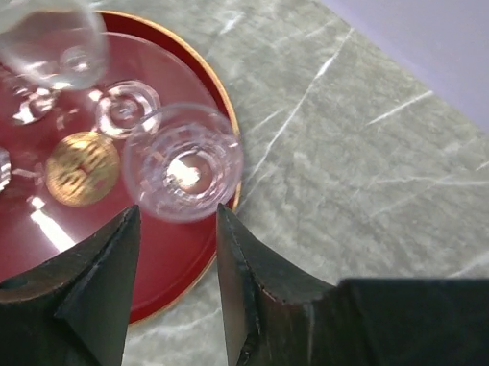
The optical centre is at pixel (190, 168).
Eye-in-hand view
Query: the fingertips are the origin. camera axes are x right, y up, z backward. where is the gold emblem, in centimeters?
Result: (-9.7, 2.1, -21.5)
